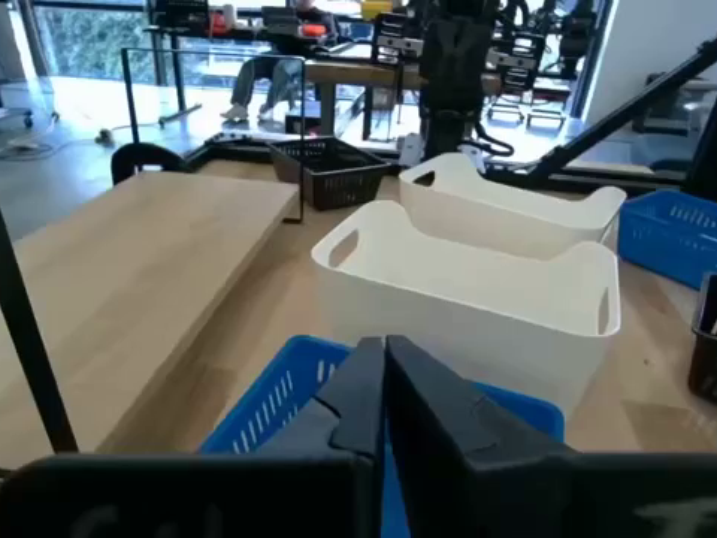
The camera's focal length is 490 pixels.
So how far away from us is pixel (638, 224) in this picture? Close to 0.526 m.
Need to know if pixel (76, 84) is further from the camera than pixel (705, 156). Yep
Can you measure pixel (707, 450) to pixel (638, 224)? Straight line: 0.282 m.
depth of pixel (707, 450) 0.308 m, roughly.
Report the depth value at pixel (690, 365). Roughly 0.349 m from the viewpoint.
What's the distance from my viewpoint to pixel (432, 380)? Maybe 0.082 m.
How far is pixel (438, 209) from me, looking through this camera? About 0.474 m from the camera.
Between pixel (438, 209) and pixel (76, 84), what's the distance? Looks like 4.902 m.
